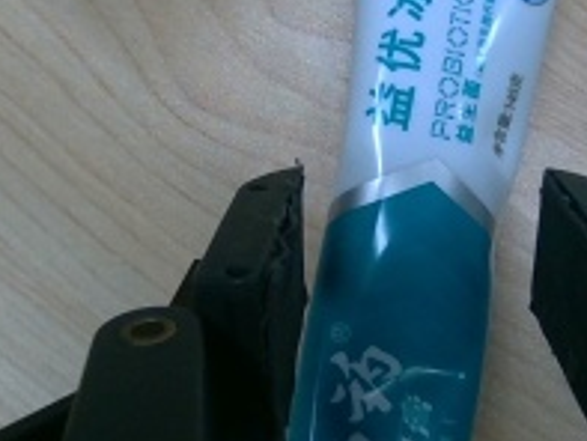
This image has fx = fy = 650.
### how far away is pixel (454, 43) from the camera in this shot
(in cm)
Pixel (454, 43) sits about 11.2 cm away.

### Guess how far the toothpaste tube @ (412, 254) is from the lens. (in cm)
It's roughly 11.1 cm from the lens.

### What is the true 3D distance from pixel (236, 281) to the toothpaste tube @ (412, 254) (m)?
Roughly 0.046 m.

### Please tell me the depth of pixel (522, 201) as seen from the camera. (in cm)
12.9 cm, roughly.

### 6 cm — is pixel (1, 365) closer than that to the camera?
No.

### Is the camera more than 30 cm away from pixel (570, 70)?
No.

